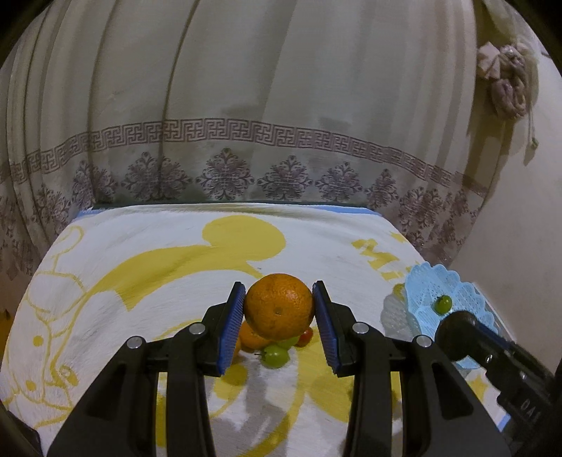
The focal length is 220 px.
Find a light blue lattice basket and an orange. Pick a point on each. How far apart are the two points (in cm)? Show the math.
Light blue lattice basket: pixel (428, 283), depth ≈ 31.4 cm
Orange: pixel (278, 303), depth ≈ 10.4 cm
Offset across the image ≈ 27.7 cm
Depth offset = 31.4 − 10.4 = 21.0 cm
Straight-line distance = √(offset across the image² + depth offset²) = √(27.7² + 21.0²) = 34.8 cm
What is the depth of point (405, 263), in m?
0.386
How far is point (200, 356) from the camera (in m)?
0.067
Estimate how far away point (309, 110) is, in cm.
43.3
